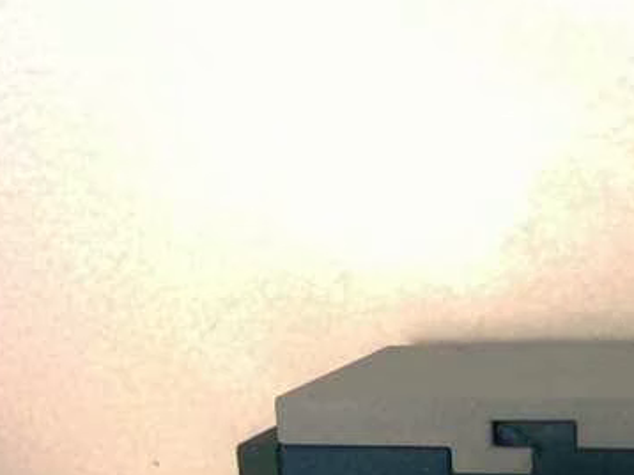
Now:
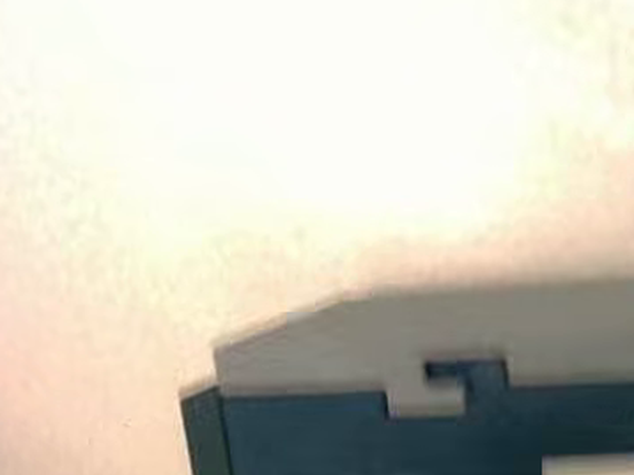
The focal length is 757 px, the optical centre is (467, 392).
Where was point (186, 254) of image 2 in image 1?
[229, 292]
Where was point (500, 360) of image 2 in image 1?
[570, 422]
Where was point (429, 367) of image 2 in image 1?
[496, 425]
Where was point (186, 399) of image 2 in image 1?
[242, 444]
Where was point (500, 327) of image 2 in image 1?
[566, 387]
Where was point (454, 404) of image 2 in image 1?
[520, 463]
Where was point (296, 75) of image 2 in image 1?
[352, 123]
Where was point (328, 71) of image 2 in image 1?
[384, 121]
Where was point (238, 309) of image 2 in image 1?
[278, 349]
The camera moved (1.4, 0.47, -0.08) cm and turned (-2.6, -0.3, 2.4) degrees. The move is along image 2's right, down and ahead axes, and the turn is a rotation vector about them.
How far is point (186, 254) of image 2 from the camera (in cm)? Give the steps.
In image 1: (229, 292)
Lens distortion: small
Without the rotation = (229, 292) rotated by (2.6, 0.3, -2.4) degrees = (227, 267)
Shift in x = 227 - 186 = 41 px
Pixels from centre = 227 - 467 = -240 px
Depth = (focal length * move right - pixels from centre * move ahead) / shift = (757 * 1.4 - (-240) * (-0.08)) / 41 = (1059.8 - 19.2) / 41 = 1040.6 / 41 = 25.4 cm
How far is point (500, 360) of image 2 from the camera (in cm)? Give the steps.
In image 1: (570, 422)
Lens distortion: small
Without the rotation = (570, 422) rotated by (2.6, 0.3, -2.4) degrees = (574, 383)
Shift in x = 574 - 500 = 74 px
Pixels from centre = 574 - 467 = 107 px
Depth = (focal length * move right - pixels from centre * move ahead) / shift = (757 * 1.4 - 107 * (-0.08)) / 74 = (1059.8 - (-8.56)) / 74 = 1068.36 / 74 = 14.4 cm
